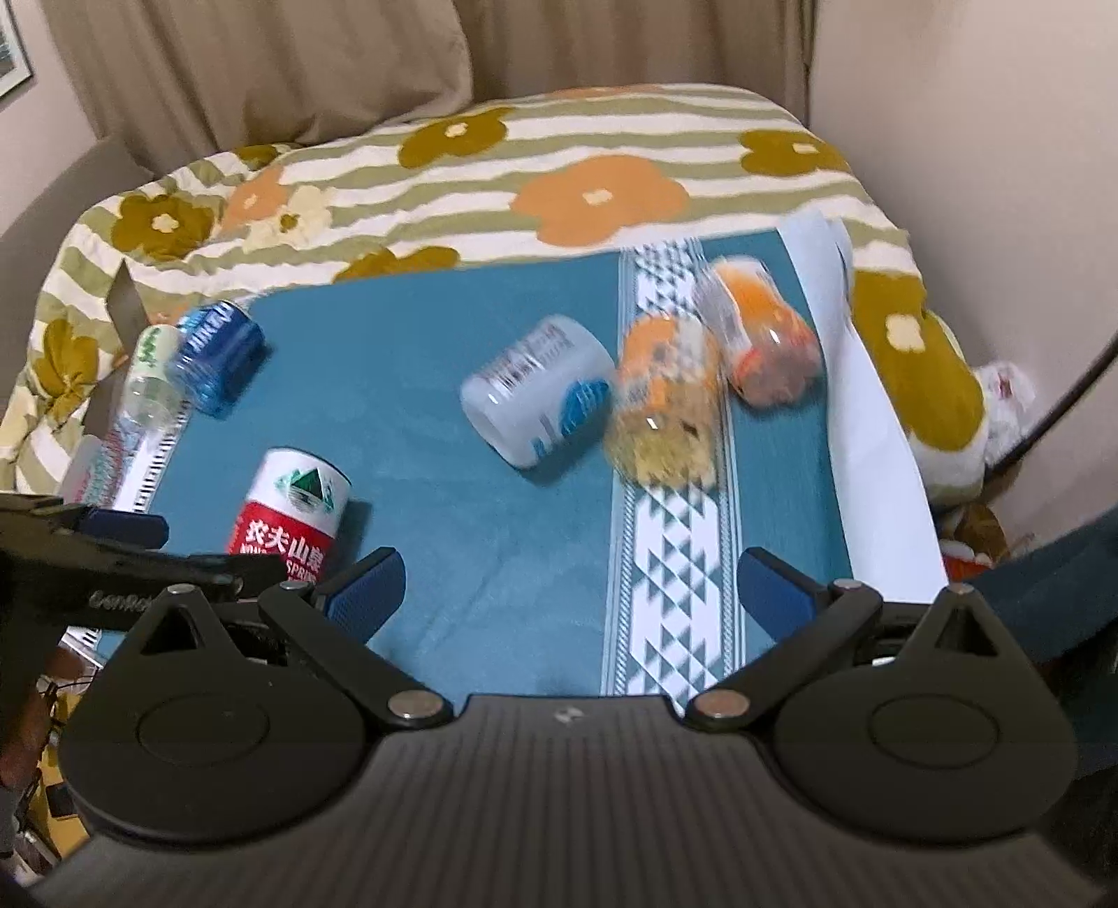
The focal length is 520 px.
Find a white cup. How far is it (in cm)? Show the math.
Location: (545, 385)
Endpoints: (506, 349), (575, 430)
Apparent size = sqrt((575 - 506)^2 + (430 - 349)^2) = 106 px
Real size: about 5.8 cm
Distance = focal length * real size / apparent size = 520 * 5.8 / 106 = 28.5 cm
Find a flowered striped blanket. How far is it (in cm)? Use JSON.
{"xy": [580, 172], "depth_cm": 81.3}
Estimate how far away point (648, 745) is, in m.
0.050
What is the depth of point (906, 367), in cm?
42.3
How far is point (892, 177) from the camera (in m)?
0.772
